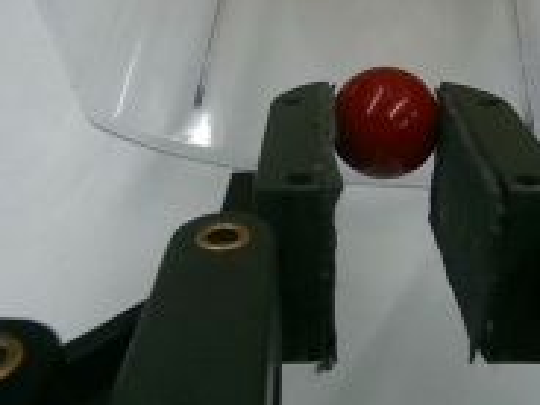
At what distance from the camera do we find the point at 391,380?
0.411 feet

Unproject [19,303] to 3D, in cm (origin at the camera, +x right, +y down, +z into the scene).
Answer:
(-5.0, 2.0, 13.7)

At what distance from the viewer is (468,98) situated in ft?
0.330

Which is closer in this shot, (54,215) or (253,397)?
(253,397)

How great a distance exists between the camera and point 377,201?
14.7 cm

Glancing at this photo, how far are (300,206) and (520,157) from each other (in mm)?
30

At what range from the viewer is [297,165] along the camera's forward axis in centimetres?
8.2

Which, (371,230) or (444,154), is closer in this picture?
(444,154)

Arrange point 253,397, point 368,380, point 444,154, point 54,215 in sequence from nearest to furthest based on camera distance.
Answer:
point 253,397 → point 444,154 → point 368,380 → point 54,215

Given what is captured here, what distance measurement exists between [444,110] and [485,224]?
0.092 feet

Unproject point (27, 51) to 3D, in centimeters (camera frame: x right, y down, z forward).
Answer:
(-6.5, -4.1, 17.9)

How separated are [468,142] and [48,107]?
0.116 m

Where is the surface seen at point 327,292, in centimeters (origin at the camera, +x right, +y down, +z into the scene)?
(0.8, 1.1, 8.2)

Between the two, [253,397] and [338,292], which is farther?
[338,292]

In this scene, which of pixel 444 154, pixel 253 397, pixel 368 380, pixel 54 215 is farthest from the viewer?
pixel 54 215

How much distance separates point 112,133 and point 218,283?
10.2cm

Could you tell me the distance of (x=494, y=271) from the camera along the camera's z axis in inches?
3.08

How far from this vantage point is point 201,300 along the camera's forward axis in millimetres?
66

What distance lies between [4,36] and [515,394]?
0.159 m

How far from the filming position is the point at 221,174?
0.154m

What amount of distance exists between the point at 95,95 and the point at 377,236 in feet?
0.255

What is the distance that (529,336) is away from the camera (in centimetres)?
8.2

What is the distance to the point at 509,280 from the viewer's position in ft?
0.258
